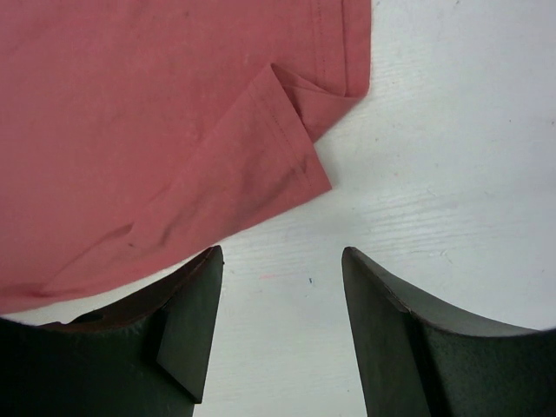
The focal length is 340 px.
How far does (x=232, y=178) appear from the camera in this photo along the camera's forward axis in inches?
9.92

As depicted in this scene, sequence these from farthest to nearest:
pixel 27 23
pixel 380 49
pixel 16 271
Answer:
1. pixel 16 271
2. pixel 27 23
3. pixel 380 49

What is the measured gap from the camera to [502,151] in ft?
0.735

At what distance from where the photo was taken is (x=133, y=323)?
68 millimetres

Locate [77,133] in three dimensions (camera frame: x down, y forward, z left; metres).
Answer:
(-0.062, 0.262, 0.160)

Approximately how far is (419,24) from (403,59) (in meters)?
0.022

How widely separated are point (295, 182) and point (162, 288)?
16.2cm

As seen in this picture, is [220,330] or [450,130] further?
[220,330]

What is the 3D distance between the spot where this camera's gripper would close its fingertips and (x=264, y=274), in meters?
0.122

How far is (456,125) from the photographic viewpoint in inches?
8.84

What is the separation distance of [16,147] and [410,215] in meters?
0.311

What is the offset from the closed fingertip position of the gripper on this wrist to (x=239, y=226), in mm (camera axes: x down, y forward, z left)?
(-9, 111, 33)

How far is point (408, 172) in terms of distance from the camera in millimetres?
235

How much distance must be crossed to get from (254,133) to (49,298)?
0.767 ft

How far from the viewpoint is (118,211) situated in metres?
0.272

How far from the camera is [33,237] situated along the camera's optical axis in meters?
0.288

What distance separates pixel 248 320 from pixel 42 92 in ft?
0.783

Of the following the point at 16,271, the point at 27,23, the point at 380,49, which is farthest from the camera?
the point at 16,271

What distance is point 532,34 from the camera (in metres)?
0.208

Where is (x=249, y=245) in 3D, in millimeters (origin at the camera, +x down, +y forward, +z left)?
(24, 263, 27)

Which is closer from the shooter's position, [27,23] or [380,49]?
[380,49]

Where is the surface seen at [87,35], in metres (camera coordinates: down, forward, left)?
(-0.129, 0.244, 0.143)

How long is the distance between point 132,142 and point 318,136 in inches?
5.51

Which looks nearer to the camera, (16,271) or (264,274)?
(264,274)

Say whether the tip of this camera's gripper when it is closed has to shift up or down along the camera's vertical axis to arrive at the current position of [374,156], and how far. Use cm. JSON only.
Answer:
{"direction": "up", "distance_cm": 5.7}

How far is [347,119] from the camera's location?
23.4 centimetres

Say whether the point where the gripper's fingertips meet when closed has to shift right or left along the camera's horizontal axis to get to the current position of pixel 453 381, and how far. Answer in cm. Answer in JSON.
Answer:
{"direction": "right", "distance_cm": 2.9}
